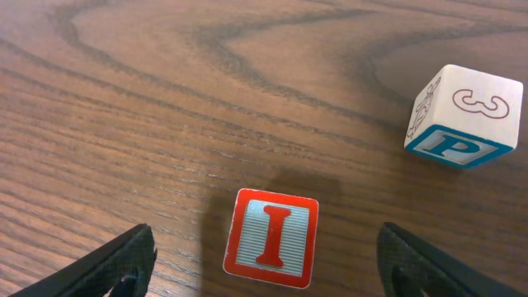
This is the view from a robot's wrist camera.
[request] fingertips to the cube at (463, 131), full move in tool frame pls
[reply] 7.7 cm right, then 3.4 cm up, then 2.4 cm forward
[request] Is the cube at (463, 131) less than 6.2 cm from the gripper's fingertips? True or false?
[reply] false
